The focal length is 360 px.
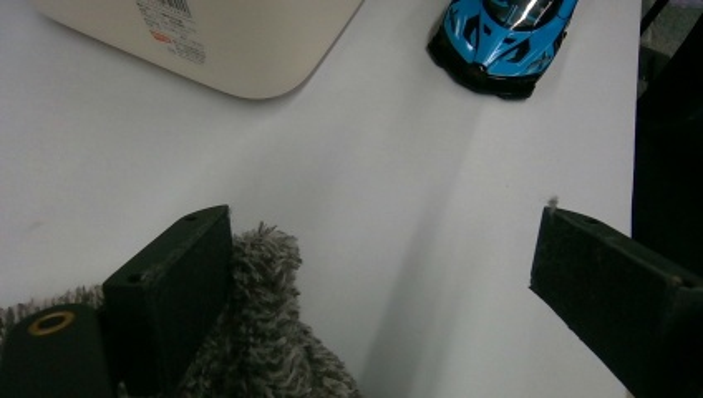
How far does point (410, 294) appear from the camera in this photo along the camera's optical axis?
0.16 meters

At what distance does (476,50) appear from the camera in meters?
0.20

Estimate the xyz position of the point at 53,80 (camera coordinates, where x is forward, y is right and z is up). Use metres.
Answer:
(0.186, -0.156, 0.062)

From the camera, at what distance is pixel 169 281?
0.07 meters

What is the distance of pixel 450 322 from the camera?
6.09 inches

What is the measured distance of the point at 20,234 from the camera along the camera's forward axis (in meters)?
0.15

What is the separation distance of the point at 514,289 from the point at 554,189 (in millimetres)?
62

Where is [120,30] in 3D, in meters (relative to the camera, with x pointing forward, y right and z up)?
(0.174, -0.113, 0.082)

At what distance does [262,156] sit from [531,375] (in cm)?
15.6

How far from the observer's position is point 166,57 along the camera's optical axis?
0.576ft

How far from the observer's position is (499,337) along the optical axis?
0.15 metres

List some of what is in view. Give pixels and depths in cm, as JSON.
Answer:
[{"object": "cloth", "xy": [264, 330], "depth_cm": 8.2}]

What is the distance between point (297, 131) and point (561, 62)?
178 mm

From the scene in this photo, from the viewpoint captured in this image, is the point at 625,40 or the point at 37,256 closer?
the point at 37,256

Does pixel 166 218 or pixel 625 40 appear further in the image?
pixel 625 40

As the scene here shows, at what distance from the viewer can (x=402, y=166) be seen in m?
0.19

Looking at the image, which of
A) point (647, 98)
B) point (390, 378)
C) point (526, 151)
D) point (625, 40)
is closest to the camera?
point (390, 378)
